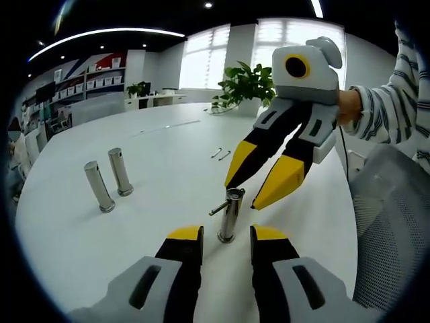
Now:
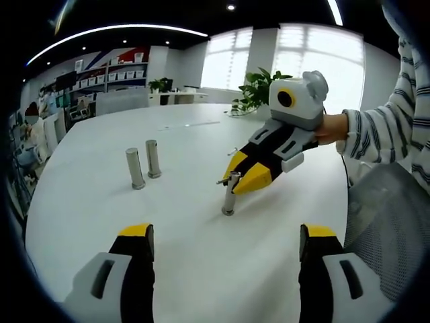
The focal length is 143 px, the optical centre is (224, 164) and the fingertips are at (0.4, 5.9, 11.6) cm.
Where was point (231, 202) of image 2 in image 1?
[225, 225]
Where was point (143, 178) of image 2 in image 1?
[110, 197]
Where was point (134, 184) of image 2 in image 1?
[101, 205]
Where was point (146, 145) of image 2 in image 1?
[109, 156]
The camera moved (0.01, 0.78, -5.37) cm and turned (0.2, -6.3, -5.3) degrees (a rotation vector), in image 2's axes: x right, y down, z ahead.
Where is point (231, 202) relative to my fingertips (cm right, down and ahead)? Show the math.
In image 1: (225, 225)
Lens distortion: too large to triangulate
Depth ≈ 17.9 cm
Right of the camera = (x − centre x) × depth / focal length = (231 − 224) × 17.9 / 143 = 0.9 cm
Down from the camera = (y − centre y) × depth / focal length = (202 − 164) × 17.9 / 143 = 4.8 cm
Offset = (right, down, depth) − fingertips = (0.9, 4.8, 17.9) − (0.4, 5.9, 11.6) = (0.5, -1.1, 6.3) cm
Between the fingers? no
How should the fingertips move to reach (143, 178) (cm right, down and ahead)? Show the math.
In image 1: (110, 197)
Lens distortion: too large to triangulate
Depth ≈ 20.8 cm
Right of the camera ≈ -13.5 cm
Down from the camera ≈ 2.3 cm
Offset = (right, down, depth) − fingertips = (-13.5, 2.3, 20.8) − (0.4, 5.9, 11.6) = (-13.9, -3.6, 9.2) cm
Between the fingers? no
